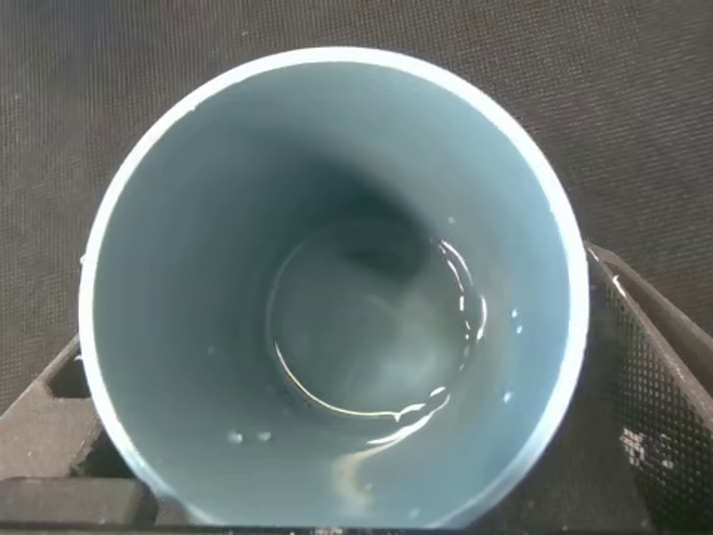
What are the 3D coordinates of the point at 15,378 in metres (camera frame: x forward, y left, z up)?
(0.176, 0.127, -0.041)

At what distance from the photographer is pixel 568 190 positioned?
0.170m

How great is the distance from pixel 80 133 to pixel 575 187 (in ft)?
0.617

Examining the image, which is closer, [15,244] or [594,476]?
[594,476]

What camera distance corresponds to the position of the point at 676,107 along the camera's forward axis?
171 millimetres

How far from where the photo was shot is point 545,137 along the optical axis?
0.567ft

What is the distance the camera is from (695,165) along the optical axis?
0.167 meters

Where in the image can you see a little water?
(370,335)

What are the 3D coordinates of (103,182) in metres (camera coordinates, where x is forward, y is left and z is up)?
(0.184, 0.097, 0.033)

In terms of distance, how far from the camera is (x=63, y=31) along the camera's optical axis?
0.642 feet

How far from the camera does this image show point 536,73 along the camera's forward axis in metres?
0.176

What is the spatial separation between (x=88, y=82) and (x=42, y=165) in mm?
38

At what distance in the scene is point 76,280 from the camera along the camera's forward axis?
180mm

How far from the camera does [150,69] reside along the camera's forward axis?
0.190 meters

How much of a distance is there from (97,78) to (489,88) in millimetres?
153

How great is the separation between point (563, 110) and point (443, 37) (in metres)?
0.052

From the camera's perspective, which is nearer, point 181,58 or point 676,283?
point 676,283
